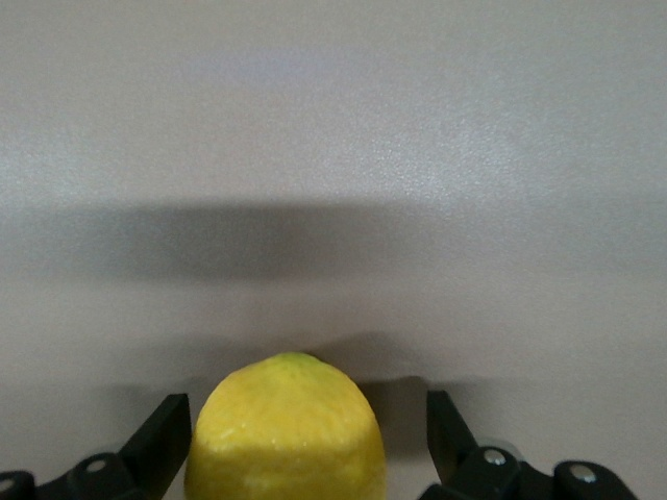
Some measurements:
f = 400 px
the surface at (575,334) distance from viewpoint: 5.9 inches
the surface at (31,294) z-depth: 6.1 inches
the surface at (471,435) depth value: 4.6 inches
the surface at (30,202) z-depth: 5.9 inches
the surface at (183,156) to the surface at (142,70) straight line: 1.3 inches
